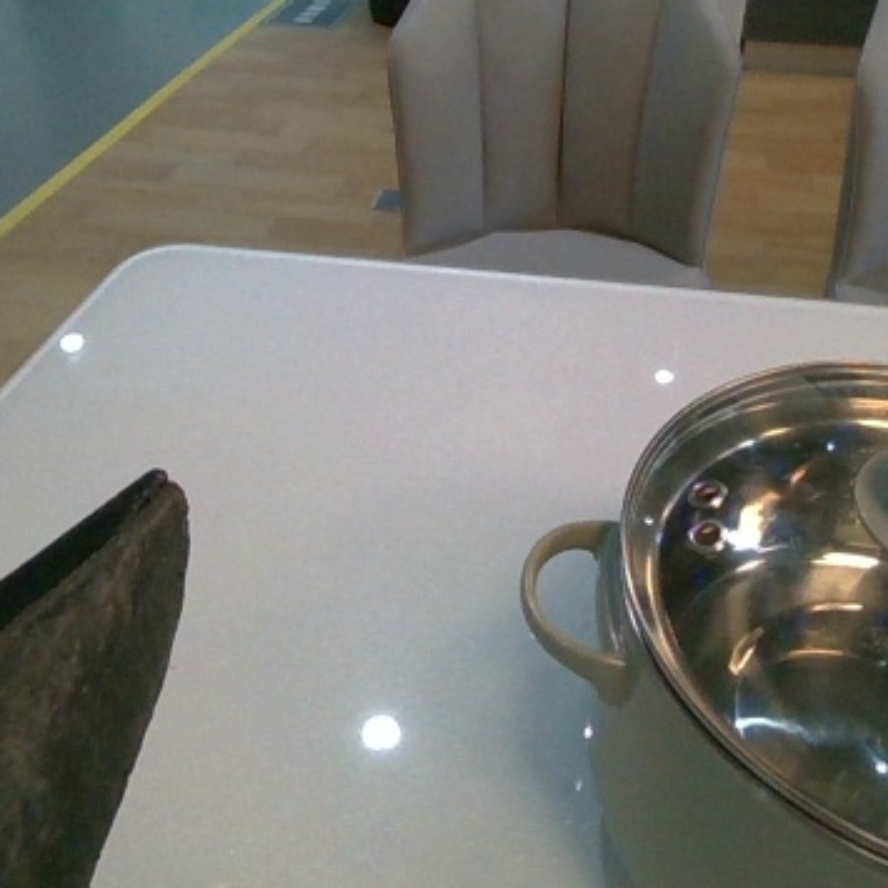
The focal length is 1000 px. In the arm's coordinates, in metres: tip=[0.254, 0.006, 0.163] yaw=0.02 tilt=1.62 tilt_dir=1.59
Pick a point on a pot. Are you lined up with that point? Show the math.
Pot: at (704, 786)
Where the gripper would land if it went straight down: below the image
Gap right in the image ≈ 0.064 m
Gap up in the image ≈ 0.131 m
Image right, in the arm's axes = (cos(yaw), sin(yaw)) = (cos(0.02), sin(0.02)) = (1.000, 0.020)
Image up, in the arm's axes = (-sin(yaw), cos(yaw)) = (-0.020, 1.000)
Move = gap right × image right + gap up × image up = 0.064 × (1.000, 0.020) + 0.131 × (-0.020, 1.000) = (0.061, 0.132) m
Goal = tip + move = (0.254, 0.006) + (0.061, 0.132) = (0.315, 0.138) m
Length of the move = √(0.061² + 0.132²) = 0.145 m
Lined up (within 0.02 m)? 0.145 ≥ 0.02, so no
